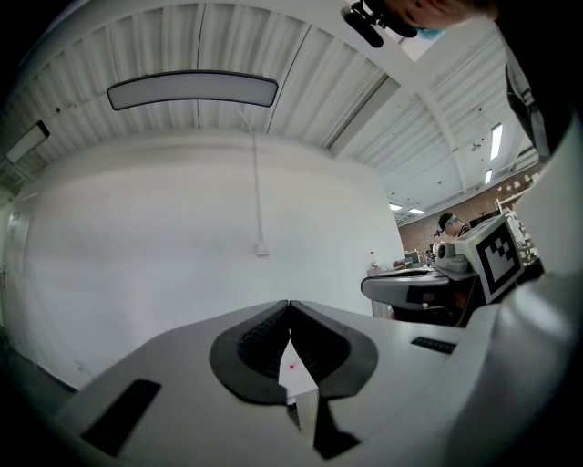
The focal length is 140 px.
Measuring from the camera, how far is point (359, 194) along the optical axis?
1482mm

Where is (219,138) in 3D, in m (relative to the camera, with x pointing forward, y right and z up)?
(1.027, -0.651, 0.867)

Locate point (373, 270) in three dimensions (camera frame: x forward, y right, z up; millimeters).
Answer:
(1164, 780, -354)

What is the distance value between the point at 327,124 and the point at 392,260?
5.655 ft

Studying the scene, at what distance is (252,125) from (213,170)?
669 mm

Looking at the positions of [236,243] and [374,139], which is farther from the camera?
[374,139]

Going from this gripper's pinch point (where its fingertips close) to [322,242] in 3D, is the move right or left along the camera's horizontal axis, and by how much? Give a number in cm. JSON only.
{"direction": "right", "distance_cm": 25.7}

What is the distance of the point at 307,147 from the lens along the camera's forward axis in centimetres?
139.2

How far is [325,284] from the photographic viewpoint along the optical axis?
1.01m

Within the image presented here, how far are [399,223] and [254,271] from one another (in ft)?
18.40

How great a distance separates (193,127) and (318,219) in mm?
1483

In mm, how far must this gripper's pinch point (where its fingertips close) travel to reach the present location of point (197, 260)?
866

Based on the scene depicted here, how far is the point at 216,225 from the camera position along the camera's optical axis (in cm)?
84.0

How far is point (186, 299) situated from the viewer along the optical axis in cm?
65.7

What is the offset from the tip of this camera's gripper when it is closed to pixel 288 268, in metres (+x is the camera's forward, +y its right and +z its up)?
(0.828, -0.023, -0.194)

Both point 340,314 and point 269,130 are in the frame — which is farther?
point 269,130

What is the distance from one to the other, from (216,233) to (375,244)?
150.3 centimetres

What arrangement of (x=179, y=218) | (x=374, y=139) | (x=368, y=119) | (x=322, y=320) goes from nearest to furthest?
1. (x=322, y=320)
2. (x=179, y=218)
3. (x=368, y=119)
4. (x=374, y=139)

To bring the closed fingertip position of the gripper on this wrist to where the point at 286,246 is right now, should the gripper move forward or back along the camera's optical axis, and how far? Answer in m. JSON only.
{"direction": "forward", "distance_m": 0.869}

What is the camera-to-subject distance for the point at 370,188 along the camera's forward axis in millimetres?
1628

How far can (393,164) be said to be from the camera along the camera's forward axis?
1.83 m

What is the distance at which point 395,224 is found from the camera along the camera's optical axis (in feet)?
5.39

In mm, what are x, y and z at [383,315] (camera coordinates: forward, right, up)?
(1012, 849, -754)

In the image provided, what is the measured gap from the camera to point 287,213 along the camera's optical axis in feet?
3.46

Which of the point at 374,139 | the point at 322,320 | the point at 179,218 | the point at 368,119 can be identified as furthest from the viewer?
the point at 374,139

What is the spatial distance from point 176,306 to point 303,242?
960 mm

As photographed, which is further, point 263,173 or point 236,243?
point 263,173
